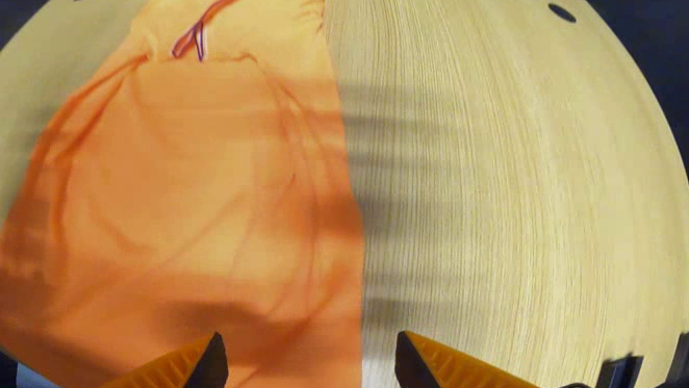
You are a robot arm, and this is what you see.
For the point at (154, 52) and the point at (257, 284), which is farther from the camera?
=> That would be the point at (154, 52).
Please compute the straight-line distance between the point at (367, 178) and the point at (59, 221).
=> About 23.1 cm apart.
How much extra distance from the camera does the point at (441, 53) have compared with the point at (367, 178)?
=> My estimate is 6.7 cm.
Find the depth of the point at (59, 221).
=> Looks like 18.1 cm.
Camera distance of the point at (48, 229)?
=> That's 17.7 cm.
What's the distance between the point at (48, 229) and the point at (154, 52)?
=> 20.8 cm or so.
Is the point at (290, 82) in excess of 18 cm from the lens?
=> Yep
